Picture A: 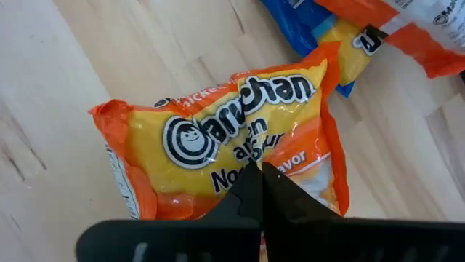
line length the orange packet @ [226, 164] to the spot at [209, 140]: 1.3 centimeters
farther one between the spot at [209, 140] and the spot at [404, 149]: the spot at [404, 149]
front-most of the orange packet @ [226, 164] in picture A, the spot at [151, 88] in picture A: the orange packet @ [226, 164] in picture A
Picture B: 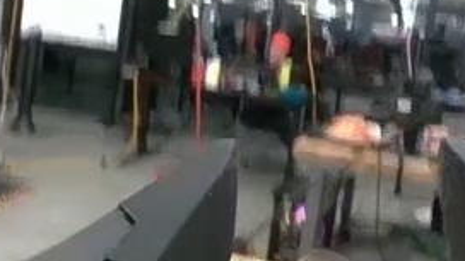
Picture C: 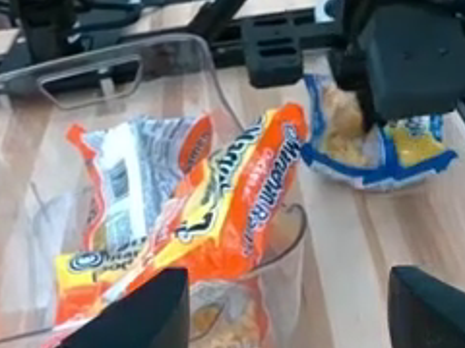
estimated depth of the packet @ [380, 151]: 43.9 centimeters
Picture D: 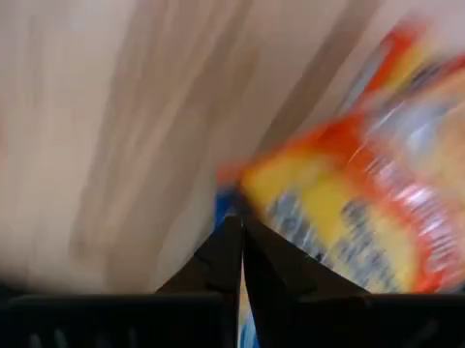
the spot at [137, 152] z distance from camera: 18.0 centimeters
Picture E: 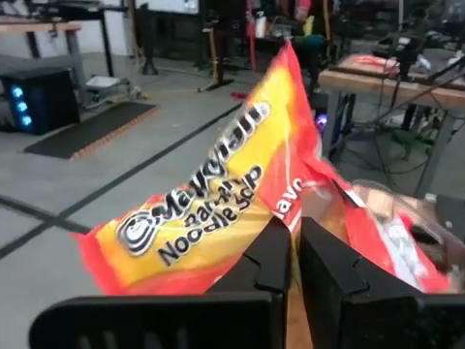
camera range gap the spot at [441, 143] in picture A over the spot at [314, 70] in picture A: 5.8 centimeters
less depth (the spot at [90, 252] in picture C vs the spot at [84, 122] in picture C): the spot at [90, 252] in picture C
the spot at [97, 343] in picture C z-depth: 7.4 centimeters
